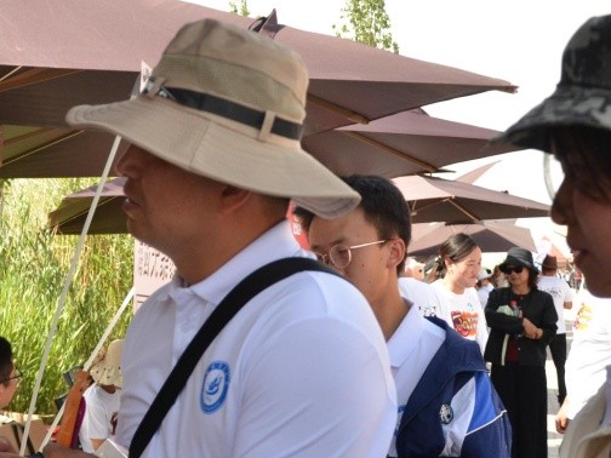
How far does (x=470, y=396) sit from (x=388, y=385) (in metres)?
1.27

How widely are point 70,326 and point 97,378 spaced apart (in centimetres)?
651

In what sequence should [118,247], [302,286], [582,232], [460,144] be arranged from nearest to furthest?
[582,232] → [302,286] → [460,144] → [118,247]

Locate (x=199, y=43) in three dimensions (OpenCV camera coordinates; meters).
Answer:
(-0.19, -0.33, 2.04)

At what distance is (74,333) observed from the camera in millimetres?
11066

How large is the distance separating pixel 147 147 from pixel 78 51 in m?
2.43

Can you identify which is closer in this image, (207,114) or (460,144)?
(207,114)

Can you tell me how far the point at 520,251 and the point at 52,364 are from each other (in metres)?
5.06

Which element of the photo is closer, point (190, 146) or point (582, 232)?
point (582, 232)

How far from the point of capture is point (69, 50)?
4143 millimetres

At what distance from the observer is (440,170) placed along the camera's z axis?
32.3 feet

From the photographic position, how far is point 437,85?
5.99m

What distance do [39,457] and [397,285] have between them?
1677 millimetres

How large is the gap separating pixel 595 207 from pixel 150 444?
2.76ft

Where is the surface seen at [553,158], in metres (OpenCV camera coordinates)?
(0.34, -0.10, 1.64)

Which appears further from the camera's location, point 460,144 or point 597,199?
point 460,144

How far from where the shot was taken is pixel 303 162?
2030 millimetres

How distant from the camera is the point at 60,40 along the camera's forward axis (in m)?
4.22

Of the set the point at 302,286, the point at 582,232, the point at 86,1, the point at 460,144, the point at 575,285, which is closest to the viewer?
the point at 582,232

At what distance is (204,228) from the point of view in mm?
1965

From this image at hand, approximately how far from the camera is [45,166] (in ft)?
27.2

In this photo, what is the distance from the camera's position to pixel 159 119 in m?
1.95

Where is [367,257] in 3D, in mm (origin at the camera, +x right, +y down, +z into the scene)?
(185, 89, 3527)
